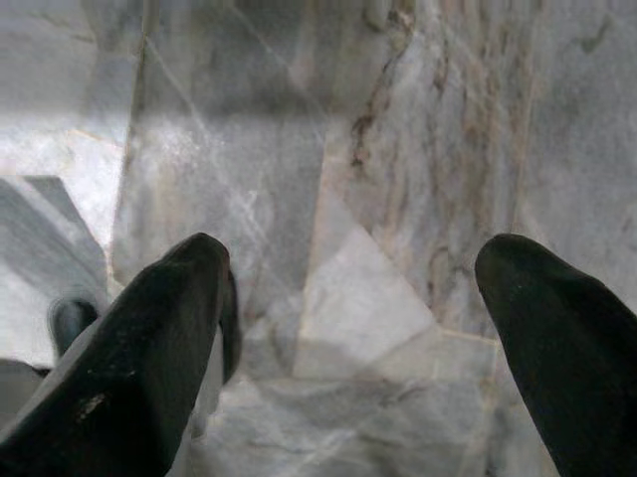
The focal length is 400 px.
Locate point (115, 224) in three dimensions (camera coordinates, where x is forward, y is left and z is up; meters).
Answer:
(0.621, 0.314, 0.022)

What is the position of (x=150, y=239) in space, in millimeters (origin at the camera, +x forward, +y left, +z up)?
(624, 261, -3)

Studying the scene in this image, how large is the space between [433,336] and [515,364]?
59.5cm

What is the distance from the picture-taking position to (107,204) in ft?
2.035

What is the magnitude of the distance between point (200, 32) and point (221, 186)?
0.789 feet

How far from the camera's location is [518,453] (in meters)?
0.666

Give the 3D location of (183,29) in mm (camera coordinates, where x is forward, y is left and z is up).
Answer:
(616, 208, 323)

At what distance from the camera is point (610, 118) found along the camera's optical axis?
0.646 m

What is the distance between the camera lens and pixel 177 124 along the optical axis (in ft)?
2.032

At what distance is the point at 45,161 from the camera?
61.7 centimetres

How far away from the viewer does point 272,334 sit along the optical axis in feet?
2.091

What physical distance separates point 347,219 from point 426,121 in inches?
7.85

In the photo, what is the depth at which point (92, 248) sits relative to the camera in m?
0.621

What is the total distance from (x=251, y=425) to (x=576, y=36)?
0.815 metres

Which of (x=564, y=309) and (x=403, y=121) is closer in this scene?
(x=564, y=309)

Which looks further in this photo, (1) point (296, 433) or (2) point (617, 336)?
(1) point (296, 433)

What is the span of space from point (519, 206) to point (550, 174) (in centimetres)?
7.4

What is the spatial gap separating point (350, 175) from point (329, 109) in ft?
0.353

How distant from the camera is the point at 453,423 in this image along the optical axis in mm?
659

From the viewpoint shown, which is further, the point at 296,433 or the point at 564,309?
the point at 296,433

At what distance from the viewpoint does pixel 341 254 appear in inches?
25.03
